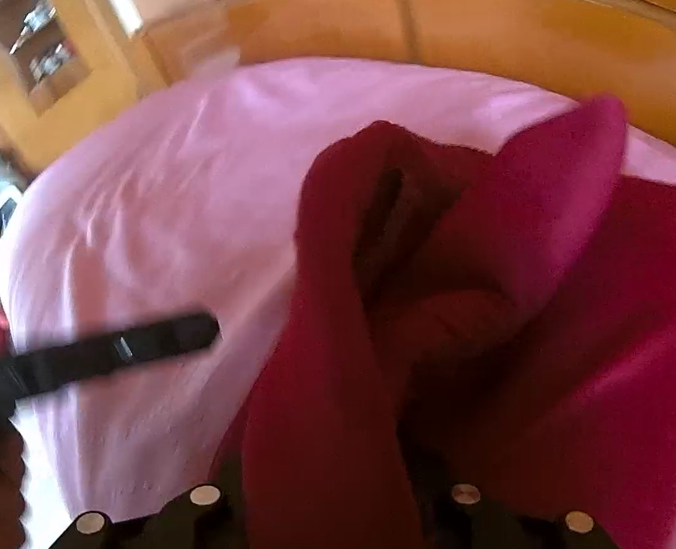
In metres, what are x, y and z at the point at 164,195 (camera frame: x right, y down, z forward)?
(-0.170, -0.083, 0.353)

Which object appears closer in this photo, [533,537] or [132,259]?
[533,537]

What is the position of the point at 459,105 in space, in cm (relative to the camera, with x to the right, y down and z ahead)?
(11.3, -16.3, 33.0)

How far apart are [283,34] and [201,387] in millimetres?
561

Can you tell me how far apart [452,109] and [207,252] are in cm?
24.9

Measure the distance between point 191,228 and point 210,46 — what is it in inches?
21.20

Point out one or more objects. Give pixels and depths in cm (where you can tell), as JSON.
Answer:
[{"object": "pink bedsheet", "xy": [155, 210], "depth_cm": 34.0}, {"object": "maroon garment", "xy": [457, 316]}, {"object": "wooden headboard", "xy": [519, 15]}]

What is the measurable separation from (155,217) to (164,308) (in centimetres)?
12.1

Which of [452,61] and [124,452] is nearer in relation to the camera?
[124,452]

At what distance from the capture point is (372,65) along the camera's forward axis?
419mm

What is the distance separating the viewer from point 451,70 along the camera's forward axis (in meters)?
0.379

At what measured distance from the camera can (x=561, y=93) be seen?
0.351 metres

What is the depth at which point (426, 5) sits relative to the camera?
0.375 metres

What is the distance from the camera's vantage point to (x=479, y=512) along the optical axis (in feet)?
0.223

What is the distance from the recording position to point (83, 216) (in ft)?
1.216

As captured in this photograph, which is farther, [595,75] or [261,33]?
[261,33]

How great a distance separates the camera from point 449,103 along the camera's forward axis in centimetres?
33.6

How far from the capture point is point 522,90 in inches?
12.87
